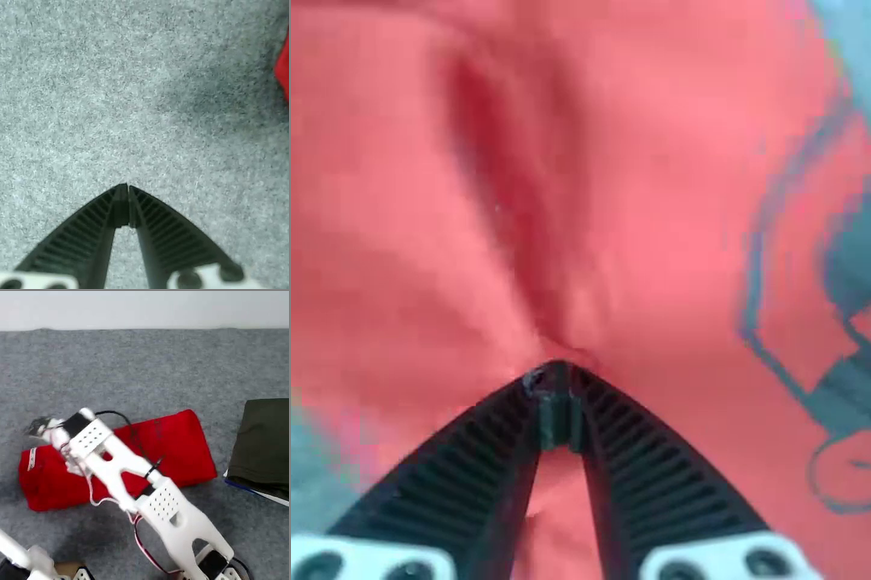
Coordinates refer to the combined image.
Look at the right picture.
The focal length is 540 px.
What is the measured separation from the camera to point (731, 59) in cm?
10.1

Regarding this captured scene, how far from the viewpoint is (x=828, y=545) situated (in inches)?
5.83

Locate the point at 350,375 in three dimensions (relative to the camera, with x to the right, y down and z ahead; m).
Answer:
(-0.055, 0.020, 0.132)

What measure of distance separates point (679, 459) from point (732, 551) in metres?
0.024

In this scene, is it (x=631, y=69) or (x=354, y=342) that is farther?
(x=354, y=342)

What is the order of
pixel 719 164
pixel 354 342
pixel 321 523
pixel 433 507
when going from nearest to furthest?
pixel 433 507
pixel 719 164
pixel 354 342
pixel 321 523

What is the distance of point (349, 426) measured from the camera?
0.139m

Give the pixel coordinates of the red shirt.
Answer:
[664,181]

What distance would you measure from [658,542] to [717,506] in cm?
1.2

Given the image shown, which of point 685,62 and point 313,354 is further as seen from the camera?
point 313,354

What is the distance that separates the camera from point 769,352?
12.6 cm

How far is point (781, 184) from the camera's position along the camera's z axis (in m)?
0.112

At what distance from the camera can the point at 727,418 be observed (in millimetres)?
134

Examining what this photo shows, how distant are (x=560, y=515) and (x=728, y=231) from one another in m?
0.084

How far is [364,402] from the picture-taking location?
136 mm

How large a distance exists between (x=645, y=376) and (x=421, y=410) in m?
0.056

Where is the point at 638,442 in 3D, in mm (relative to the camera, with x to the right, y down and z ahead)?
(11, 29, 102)

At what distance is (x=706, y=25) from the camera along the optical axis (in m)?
0.099
